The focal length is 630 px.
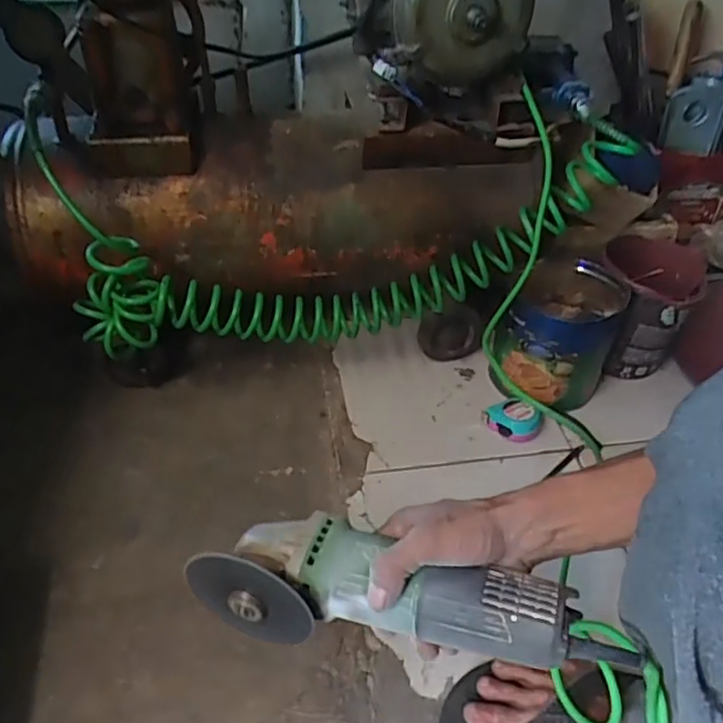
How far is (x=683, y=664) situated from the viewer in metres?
0.33

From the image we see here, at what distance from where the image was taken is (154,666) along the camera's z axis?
0.59 metres

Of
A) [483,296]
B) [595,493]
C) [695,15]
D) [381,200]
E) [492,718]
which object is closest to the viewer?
[595,493]

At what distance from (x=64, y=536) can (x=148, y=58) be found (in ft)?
1.69

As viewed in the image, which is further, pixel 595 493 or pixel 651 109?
pixel 651 109

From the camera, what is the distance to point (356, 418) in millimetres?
818

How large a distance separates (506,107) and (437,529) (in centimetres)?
53.0

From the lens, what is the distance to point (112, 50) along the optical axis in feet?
2.14

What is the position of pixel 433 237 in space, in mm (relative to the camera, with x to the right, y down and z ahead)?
(90, -155, 786)

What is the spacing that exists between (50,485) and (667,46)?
3.773ft

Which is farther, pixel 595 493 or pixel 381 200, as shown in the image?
pixel 381 200

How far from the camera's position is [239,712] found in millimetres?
564

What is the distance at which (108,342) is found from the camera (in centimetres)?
71.5

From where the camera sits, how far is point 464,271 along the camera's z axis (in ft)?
2.64

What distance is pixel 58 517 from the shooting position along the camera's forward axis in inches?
27.41

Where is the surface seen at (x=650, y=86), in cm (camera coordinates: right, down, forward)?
(49.0, -46.6, 106.3)

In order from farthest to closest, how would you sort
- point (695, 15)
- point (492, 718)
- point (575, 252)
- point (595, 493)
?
point (695, 15) → point (575, 252) → point (492, 718) → point (595, 493)

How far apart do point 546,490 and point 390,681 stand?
0.895 feet

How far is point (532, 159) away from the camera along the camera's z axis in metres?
0.76

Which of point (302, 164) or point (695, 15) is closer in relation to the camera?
point (302, 164)

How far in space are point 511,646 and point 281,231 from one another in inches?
20.18

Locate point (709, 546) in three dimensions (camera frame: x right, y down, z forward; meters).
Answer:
(0.154, 0.082, 0.278)

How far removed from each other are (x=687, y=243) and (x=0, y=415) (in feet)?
3.48
